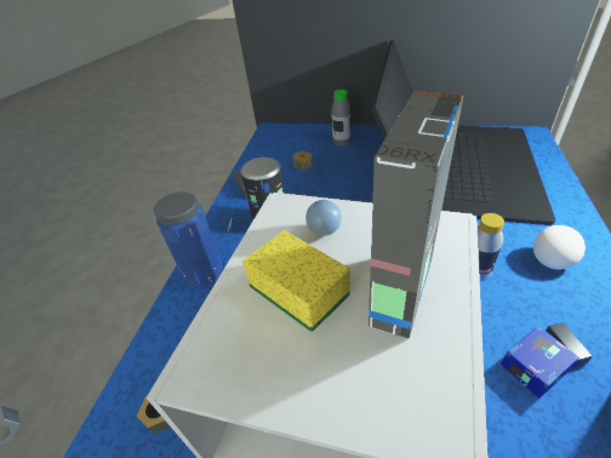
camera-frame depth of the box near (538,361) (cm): 42
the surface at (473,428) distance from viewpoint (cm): 26
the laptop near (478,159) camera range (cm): 79
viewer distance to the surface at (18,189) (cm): 206
